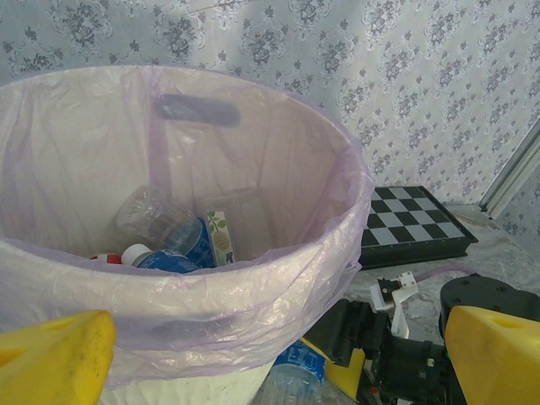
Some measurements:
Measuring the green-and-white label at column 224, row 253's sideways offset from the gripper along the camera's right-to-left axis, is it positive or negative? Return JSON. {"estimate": "positive"}
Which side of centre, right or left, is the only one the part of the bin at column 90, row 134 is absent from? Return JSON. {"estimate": "right"}
